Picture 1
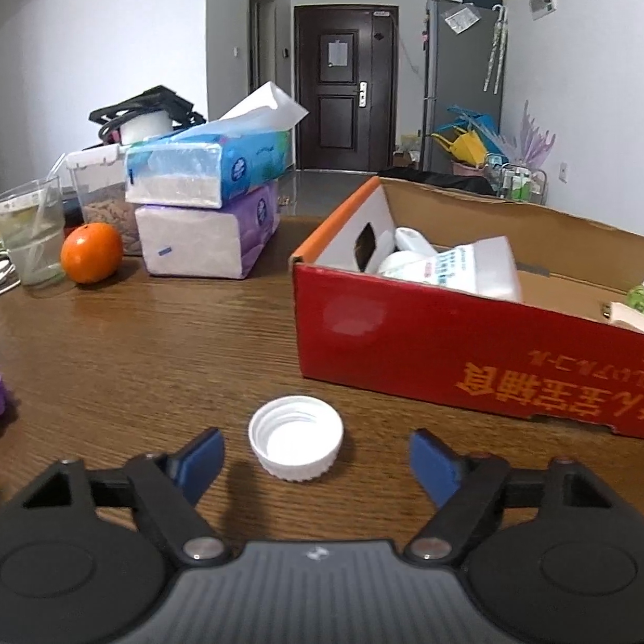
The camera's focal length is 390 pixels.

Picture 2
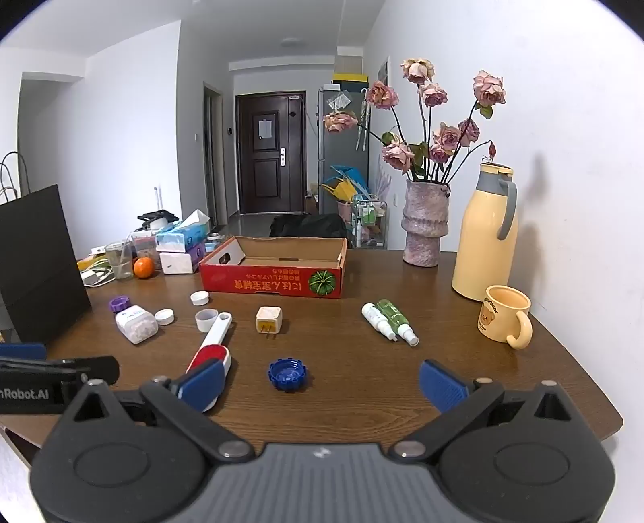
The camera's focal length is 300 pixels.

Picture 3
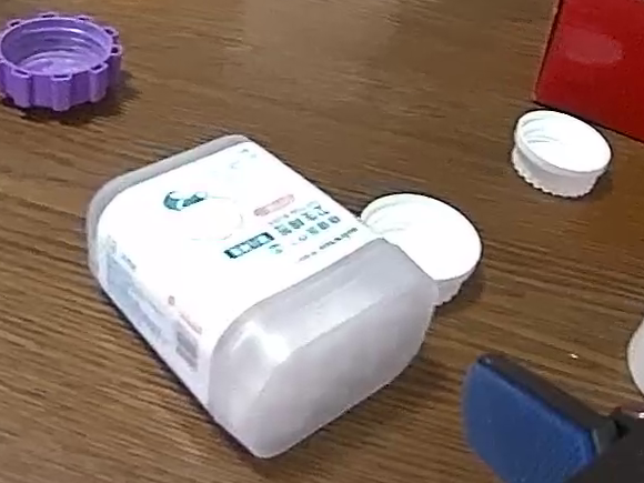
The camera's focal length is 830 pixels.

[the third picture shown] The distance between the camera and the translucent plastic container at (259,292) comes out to 8 in.
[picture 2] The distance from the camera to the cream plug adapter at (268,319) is 21 in.
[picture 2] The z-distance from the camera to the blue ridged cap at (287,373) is 17 in.
